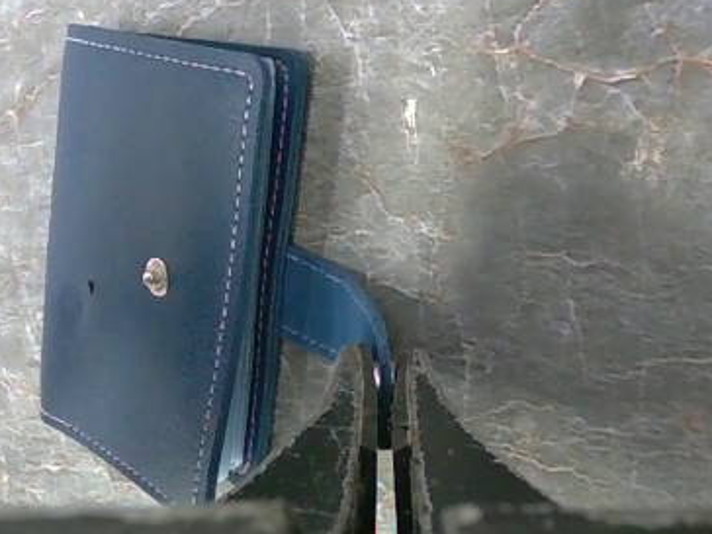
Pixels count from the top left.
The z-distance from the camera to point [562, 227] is 134 mm.
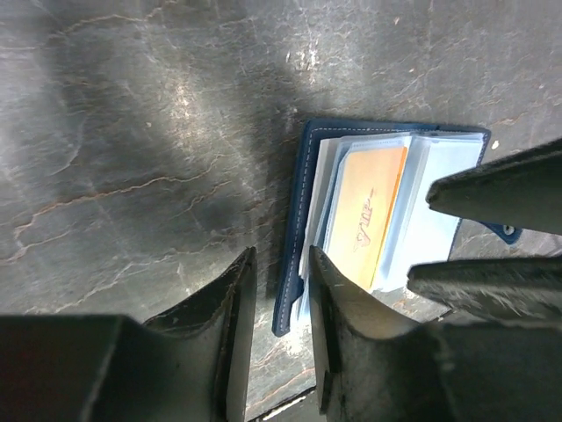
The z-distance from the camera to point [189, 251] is 140 mm.
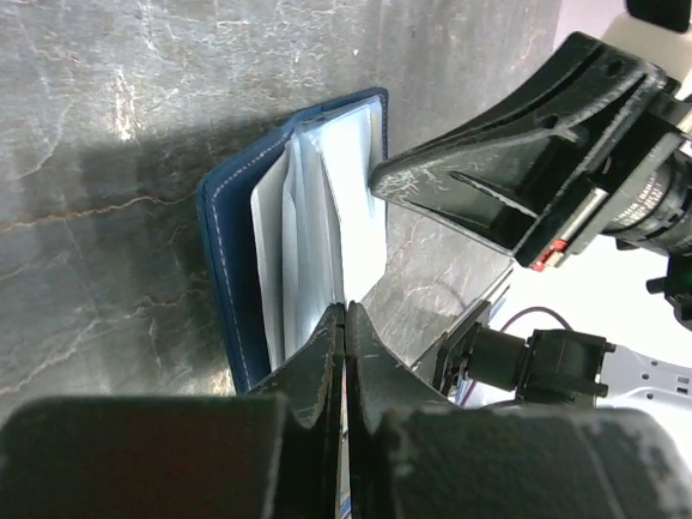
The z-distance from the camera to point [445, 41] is 296 mm.
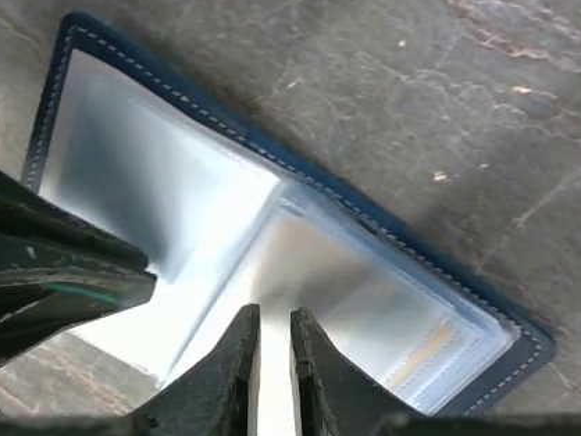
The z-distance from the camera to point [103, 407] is 217 mm.
